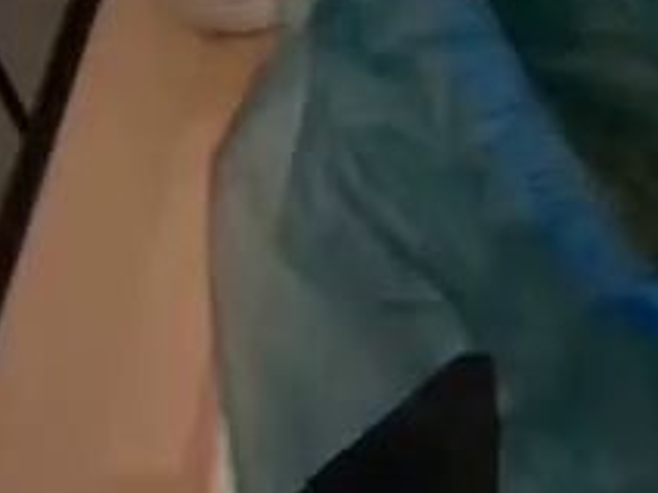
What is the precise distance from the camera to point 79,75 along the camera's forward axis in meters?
0.658

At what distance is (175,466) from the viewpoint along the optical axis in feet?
1.703

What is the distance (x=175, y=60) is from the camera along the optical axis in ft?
2.108

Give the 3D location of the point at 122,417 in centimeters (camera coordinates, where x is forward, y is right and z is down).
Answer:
(54.0, -10.1, 8.6)

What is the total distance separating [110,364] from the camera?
55.7 cm

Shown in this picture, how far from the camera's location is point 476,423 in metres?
0.086

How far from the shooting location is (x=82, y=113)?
643 mm

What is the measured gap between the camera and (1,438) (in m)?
0.555

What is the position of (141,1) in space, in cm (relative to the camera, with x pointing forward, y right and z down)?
(67.4, -11.7, -15.8)

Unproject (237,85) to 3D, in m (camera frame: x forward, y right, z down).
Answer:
(0.619, -0.052, -0.097)

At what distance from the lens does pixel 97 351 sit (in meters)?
0.562

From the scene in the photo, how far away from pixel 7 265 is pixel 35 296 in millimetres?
30

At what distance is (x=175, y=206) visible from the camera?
0.592 meters
